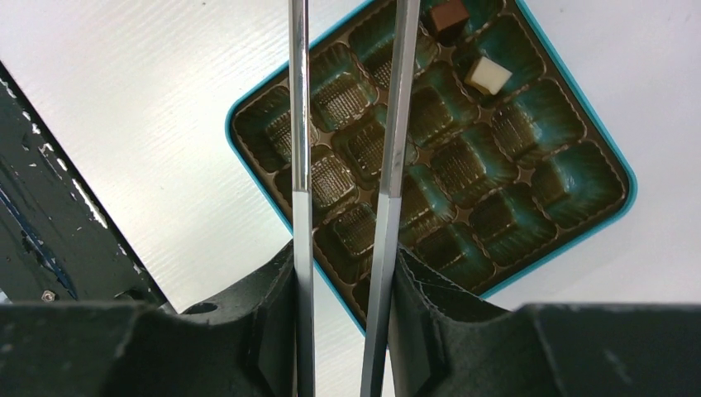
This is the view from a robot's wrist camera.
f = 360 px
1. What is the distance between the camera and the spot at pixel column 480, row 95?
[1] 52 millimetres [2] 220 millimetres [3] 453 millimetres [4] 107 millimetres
2
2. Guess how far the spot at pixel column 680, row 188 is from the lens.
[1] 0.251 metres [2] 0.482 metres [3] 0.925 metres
1
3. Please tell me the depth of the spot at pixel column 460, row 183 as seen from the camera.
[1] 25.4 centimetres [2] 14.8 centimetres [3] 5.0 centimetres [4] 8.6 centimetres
1
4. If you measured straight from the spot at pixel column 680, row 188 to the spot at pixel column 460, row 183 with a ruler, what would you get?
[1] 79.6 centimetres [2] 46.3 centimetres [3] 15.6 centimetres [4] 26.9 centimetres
3
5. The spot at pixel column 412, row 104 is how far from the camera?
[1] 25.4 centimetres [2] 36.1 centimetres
1
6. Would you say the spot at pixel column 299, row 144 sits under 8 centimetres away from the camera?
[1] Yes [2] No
2
